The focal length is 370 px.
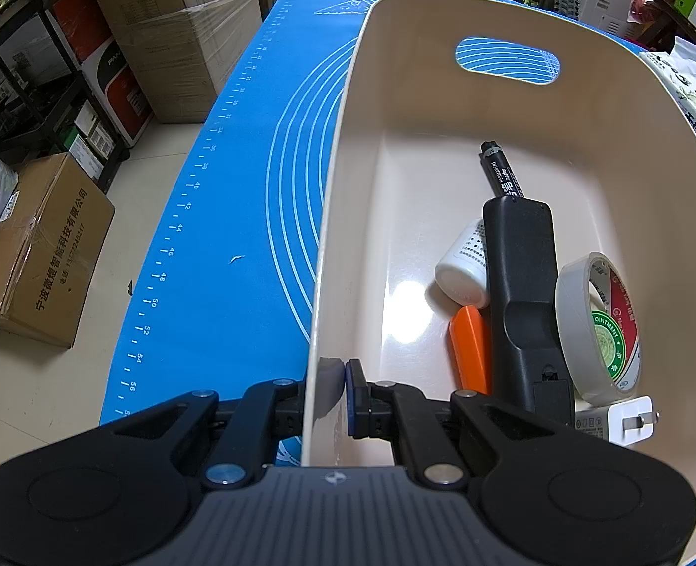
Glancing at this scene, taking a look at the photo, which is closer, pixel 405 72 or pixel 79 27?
pixel 405 72

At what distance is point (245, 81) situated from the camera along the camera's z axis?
31.7cm

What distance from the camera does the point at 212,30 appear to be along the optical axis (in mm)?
702

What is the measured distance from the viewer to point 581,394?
16.7 cm

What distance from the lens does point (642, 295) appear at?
0.631ft

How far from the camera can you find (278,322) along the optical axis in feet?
0.721

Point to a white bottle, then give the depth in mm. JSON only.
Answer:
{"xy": [463, 271], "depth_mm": 191}

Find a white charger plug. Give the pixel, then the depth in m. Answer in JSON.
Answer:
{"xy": [627, 420], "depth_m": 0.139}

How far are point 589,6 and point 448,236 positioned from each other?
152.4 centimetres

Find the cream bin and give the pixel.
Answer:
(336, 231)

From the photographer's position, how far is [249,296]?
0.743 ft

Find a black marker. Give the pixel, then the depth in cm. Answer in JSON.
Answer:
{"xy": [502, 171], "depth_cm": 24.7}

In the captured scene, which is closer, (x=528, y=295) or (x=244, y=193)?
(x=528, y=295)

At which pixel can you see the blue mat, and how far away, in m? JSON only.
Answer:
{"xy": [236, 211], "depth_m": 0.253}

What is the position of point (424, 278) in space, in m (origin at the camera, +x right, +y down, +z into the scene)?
(0.048, -0.003, 0.228)

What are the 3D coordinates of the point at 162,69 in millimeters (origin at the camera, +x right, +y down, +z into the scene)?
(-475, -551, 753)

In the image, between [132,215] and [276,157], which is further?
[132,215]

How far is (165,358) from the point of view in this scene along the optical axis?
212mm

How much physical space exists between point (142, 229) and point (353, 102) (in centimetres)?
82.3

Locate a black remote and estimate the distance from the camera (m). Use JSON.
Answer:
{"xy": [525, 301], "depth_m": 0.174}

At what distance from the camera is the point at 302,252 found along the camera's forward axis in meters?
0.238

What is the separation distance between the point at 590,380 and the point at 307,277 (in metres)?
0.177

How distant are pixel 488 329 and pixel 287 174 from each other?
17.7cm
